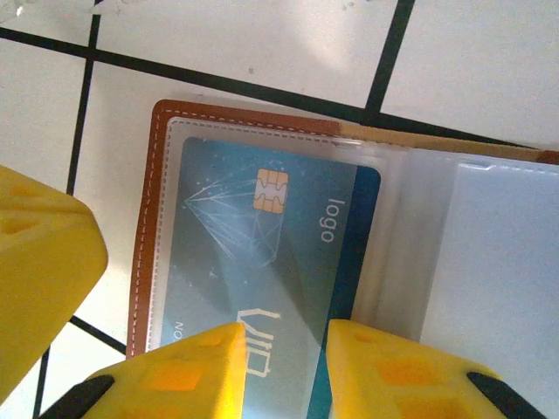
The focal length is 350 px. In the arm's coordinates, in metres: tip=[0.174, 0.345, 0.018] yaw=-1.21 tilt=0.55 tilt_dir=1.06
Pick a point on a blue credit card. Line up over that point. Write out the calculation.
Blue credit card: pixel (272, 224)
Where the gripper would land: (286, 340)
Gap right in the picture ≈ -0.003 m
Gap up in the picture ≈ 0.032 m
Picture right, in the arm's axes = (cos(yaw), sin(yaw)) = (cos(-1.21), sin(-1.21)) = (0.353, -0.936)
Picture up, in the arm's axes = (-sin(yaw), cos(yaw)) = (0.936, 0.353)
Move = gap right × picture right + gap up × picture up = -0.003 × (0.353, -0.936) + 0.032 × (0.936, 0.353) = (0.029, 0.014) m
New position = tip + move = (0.174, 0.345) + (0.029, 0.014) = (0.203, 0.359) m
Distance to move = √(0.029² + 0.014²) = 0.032 m
Lined up before the move (within 0.02 m)? 0.032 ≥ 0.02, so no
